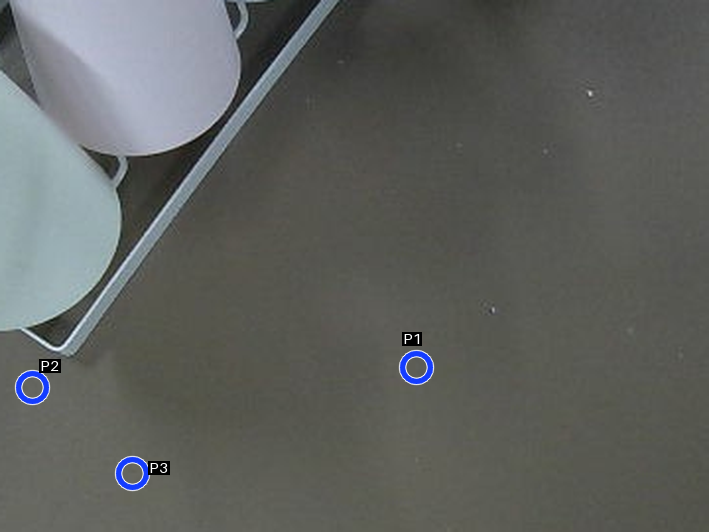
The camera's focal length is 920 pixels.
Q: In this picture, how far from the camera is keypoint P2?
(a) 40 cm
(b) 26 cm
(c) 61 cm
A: a
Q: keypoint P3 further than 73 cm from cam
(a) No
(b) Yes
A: a
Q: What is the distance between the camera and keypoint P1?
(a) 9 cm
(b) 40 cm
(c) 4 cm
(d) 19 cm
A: b
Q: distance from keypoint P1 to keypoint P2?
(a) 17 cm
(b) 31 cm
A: a
